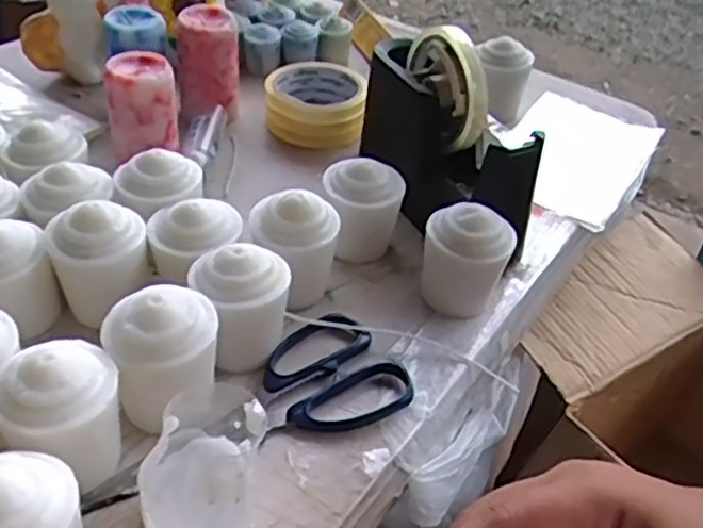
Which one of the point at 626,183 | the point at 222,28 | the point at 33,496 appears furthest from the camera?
the point at 626,183

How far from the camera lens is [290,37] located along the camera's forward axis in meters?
0.720

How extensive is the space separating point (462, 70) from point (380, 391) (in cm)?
22.6

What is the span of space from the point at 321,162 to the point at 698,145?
196.3 centimetres

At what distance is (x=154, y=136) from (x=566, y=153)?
0.425 m

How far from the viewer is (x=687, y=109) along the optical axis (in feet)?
8.087

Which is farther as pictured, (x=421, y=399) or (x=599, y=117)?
(x=599, y=117)

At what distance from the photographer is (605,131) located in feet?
2.317

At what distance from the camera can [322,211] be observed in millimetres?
454

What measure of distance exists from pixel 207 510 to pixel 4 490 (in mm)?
85

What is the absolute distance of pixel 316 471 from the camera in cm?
38.7

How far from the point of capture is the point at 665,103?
2.527m

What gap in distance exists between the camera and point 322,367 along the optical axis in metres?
0.431

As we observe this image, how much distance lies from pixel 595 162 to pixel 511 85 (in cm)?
12.7

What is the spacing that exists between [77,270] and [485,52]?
417 millimetres

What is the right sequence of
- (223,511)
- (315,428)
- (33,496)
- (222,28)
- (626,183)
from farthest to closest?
(626,183)
(222,28)
(315,428)
(223,511)
(33,496)

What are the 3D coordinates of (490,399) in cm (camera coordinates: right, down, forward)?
(10.3, 10.1, 53.5)

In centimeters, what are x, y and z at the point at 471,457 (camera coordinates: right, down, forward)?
(7.6, 12.2, 45.6)

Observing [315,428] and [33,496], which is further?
[315,428]

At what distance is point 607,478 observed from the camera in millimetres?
254

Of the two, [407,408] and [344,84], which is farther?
[344,84]

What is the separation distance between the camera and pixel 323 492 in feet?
1.240

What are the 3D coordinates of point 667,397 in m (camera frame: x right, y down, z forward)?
(0.343, 0.145, 0.784)
